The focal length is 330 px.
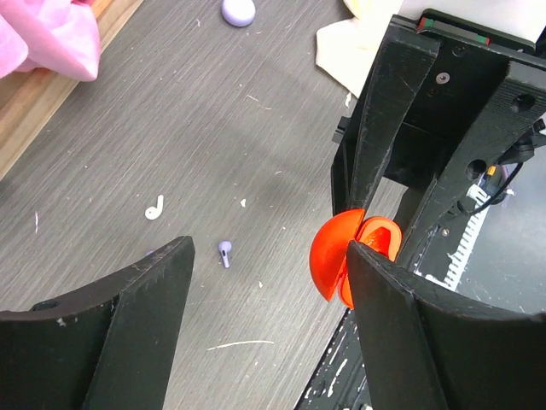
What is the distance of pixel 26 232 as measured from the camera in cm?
37.4

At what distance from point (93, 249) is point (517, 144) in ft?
1.73

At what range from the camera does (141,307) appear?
0.295 ft

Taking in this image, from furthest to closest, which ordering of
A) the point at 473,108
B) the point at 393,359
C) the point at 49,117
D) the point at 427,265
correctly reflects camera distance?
the point at 427,265 → the point at 49,117 → the point at 473,108 → the point at 393,359

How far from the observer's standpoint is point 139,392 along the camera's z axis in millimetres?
90

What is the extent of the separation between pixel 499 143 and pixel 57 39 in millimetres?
338

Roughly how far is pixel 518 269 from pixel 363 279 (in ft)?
1.74

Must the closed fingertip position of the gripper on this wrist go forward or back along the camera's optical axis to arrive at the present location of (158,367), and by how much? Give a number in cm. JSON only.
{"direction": "back", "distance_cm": 4.5}

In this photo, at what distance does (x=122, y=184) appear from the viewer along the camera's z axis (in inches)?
16.08

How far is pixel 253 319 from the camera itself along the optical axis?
41.0 centimetres

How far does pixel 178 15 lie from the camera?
0.47 m

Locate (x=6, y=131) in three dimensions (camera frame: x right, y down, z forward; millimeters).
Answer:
(-281, -79, 348)

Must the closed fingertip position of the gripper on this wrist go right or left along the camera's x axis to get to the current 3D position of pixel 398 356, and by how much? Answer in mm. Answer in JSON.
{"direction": "right", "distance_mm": 35}

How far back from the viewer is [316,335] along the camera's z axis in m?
0.42

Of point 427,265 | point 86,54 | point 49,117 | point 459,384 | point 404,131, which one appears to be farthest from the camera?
point 427,265

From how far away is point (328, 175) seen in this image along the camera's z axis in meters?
0.47

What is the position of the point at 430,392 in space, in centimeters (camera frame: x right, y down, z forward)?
(3.5, 4.1, 7.3)

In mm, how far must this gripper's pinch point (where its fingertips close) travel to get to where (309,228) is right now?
307

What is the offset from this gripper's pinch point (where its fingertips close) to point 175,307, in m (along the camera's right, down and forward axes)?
(-0.033, 0.020, -0.028)

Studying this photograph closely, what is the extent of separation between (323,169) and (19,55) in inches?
14.08

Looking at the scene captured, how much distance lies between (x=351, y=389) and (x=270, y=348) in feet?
0.39

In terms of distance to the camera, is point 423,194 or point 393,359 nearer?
point 393,359

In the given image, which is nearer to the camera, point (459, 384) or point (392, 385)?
point (459, 384)

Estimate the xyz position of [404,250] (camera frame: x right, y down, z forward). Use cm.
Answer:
(6.7, 2.3, 17.0)

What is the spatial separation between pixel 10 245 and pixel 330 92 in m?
0.46

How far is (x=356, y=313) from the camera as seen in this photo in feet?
0.43

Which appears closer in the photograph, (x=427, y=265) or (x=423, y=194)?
(x=423, y=194)
